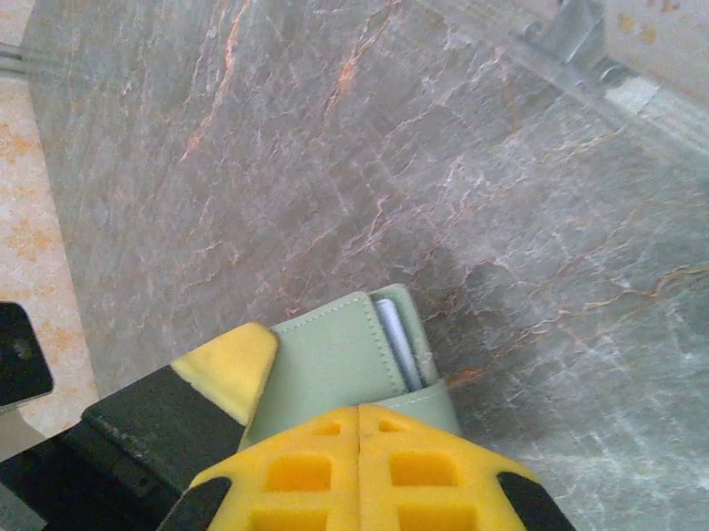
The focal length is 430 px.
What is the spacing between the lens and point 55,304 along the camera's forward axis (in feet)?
1.947

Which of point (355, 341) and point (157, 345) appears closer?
point (355, 341)

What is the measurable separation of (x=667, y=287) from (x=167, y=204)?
36.6 cm

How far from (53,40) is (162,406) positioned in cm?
56.9

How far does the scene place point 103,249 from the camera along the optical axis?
19.52 inches

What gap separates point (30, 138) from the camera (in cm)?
61.7

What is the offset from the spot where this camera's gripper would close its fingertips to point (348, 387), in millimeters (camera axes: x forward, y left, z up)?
(79, 5, -15)

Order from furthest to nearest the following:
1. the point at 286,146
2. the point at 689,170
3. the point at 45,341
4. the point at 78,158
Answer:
the point at 45,341 → the point at 78,158 → the point at 286,146 → the point at 689,170

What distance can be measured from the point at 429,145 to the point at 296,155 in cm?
9.5

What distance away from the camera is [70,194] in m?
0.550

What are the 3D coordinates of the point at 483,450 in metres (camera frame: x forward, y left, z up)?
(0.070, -0.020, -0.031)

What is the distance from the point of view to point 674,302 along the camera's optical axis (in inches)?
5.93

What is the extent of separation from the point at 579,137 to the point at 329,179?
133 millimetres

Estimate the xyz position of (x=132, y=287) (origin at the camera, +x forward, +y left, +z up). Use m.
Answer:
(0.456, 0.240, -0.027)

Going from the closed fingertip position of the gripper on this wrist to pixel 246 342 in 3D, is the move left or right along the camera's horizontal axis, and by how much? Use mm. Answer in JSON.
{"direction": "left", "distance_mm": 46}

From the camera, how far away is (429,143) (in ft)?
0.675

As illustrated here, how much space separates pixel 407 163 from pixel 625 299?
113 mm

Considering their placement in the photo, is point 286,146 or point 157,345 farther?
point 157,345

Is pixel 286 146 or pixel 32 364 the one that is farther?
pixel 286 146

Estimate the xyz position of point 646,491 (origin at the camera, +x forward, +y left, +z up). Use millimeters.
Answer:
(164, -110, -88)

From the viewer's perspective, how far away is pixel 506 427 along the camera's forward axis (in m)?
0.199

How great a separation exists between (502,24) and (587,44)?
0.036 metres

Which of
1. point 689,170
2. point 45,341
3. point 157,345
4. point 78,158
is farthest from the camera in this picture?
point 45,341

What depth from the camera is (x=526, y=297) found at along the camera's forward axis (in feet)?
0.606

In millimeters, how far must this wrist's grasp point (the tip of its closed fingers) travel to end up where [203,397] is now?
85

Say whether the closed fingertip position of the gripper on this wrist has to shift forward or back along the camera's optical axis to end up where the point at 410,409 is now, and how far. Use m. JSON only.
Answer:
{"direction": "forward", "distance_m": 0.068}

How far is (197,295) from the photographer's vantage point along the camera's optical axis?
36.7 centimetres
